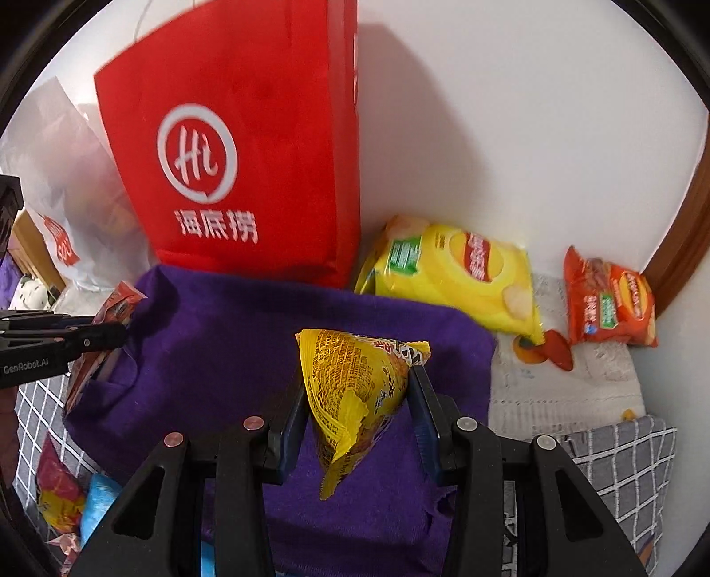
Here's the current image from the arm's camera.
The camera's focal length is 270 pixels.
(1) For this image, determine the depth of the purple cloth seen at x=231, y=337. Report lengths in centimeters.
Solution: 22.8 centimeters.
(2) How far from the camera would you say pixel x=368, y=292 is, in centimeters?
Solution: 23.9 centimeters or so.
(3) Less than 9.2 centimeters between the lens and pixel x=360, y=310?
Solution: Nope
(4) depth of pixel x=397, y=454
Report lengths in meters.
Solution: That's 0.166 meters.
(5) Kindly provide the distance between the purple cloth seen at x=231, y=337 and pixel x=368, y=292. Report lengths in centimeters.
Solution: 13.1 centimeters or so.
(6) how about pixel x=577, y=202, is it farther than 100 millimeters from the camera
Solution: Yep
